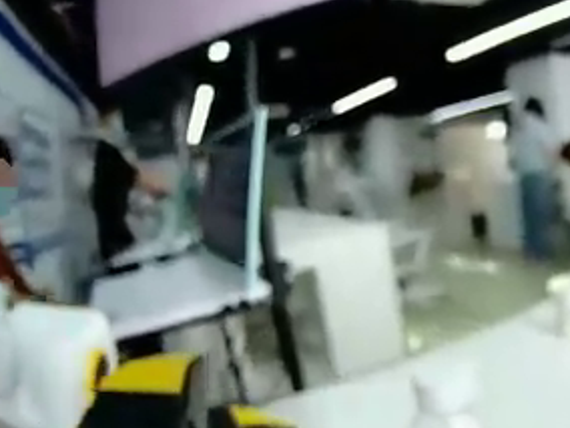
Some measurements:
Q: What's the 3D distance the surface at x=428, y=127 to the surface at x=211, y=258 in metres? Return JSON.
A: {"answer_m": 4.36}
Q: If I drew a straight line from the surface at x=458, y=320 to the surface at x=71, y=155, how long would it be in metres? Return JSON.
A: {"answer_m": 4.07}
Q: the surface at x=502, y=272 or the surface at x=428, y=127 nearer to camera
Return JSON.
A: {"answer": "surface at x=502, y=272"}
Q: How much extra distance from the camera does the surface at x=458, y=320 have compared with the surface at x=211, y=258 in metres? Return JSON.
A: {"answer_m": 1.54}
Q: Camera-to-surface at x=544, y=59 range in metres? Return JSON.
A: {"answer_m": 3.76}
